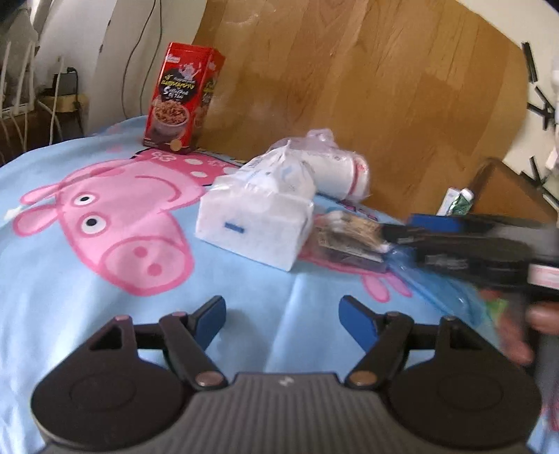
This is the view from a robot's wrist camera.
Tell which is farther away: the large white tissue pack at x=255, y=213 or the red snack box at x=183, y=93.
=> red snack box
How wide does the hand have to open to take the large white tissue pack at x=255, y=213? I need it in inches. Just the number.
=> 3.2
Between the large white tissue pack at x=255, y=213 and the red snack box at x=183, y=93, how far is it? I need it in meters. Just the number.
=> 0.291
